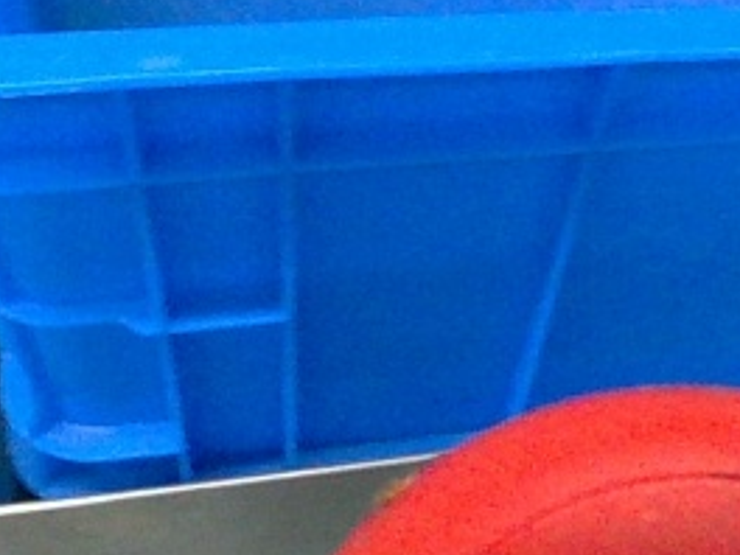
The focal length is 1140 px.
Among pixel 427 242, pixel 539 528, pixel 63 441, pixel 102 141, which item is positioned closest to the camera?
pixel 539 528

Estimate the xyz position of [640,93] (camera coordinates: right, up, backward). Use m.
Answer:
(0.055, 0.037, -0.227)

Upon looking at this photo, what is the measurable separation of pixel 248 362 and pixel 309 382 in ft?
0.063

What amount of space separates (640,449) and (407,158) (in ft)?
0.515

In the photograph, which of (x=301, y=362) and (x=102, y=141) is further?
(x=301, y=362)

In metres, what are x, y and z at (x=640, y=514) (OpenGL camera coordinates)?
(0.019, -0.016, -0.076)

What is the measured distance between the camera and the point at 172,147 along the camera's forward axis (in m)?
0.221

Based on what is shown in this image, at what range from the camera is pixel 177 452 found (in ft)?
0.988

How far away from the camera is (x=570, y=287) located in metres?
0.274

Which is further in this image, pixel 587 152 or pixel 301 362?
pixel 301 362

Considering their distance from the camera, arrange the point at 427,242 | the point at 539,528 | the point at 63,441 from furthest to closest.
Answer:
the point at 63,441, the point at 427,242, the point at 539,528

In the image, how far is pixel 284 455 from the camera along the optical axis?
0.316 m

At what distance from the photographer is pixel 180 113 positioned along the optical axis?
0.704 ft

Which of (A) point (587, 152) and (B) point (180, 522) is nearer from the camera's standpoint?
(A) point (587, 152)

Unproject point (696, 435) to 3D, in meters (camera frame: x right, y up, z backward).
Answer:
(0.023, -0.011, -0.078)

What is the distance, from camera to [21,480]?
327 mm

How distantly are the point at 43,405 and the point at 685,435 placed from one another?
239 millimetres

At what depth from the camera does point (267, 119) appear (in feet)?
0.714

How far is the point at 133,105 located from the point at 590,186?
9.8 cm

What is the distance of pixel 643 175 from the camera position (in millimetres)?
247

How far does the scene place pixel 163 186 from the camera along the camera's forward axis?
0.230 m

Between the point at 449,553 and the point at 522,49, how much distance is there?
0.152 m
